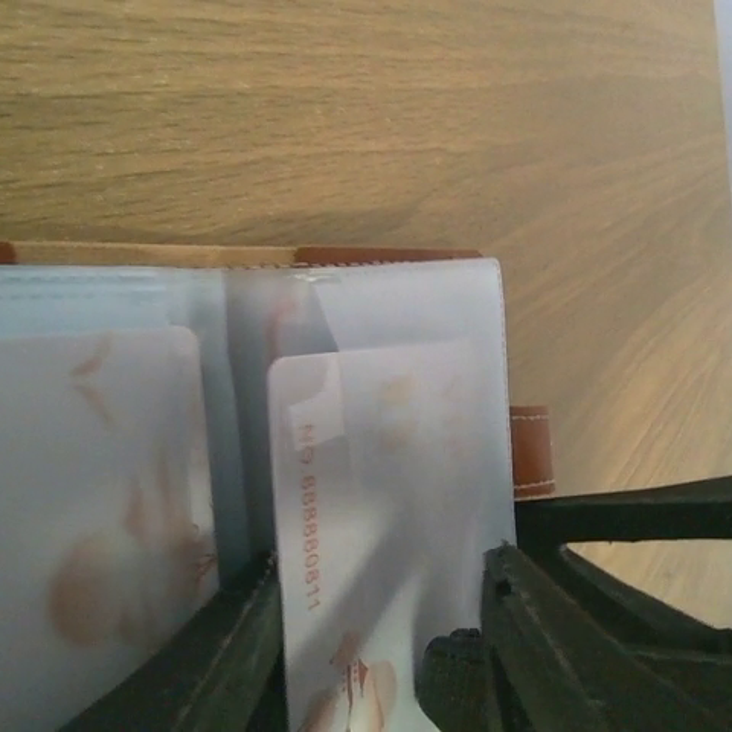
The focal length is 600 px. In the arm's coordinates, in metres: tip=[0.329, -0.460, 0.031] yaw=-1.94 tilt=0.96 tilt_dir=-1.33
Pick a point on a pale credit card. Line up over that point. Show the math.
Pale credit card: pixel (392, 499)
Spot straight below the gripper: (375, 584)
Error right in the image: about 0.005 m
Error up in the image: about 0.013 m
Image right, in the arm's axes = (cos(yaw), sin(yaw)) = (cos(-1.94), sin(-1.94)) = (-0.361, -0.933)
Image up, in the arm's axes = (-sin(yaw), cos(yaw)) = (0.933, -0.361)
Move = error right * image right + error up * image up = 0.005 * (-0.361, -0.933) + 0.013 * (0.933, -0.361) = (0.010, -0.009) m
Goal = tip + move = (0.329, -0.460) + (0.010, -0.009) = (0.339, -0.469) m
Distance to move = sqrt(0.010^2 + (-0.009)^2) = 0.013 m
Already lined up (within 0.02 m)? 0.013 < 0.02, so yes
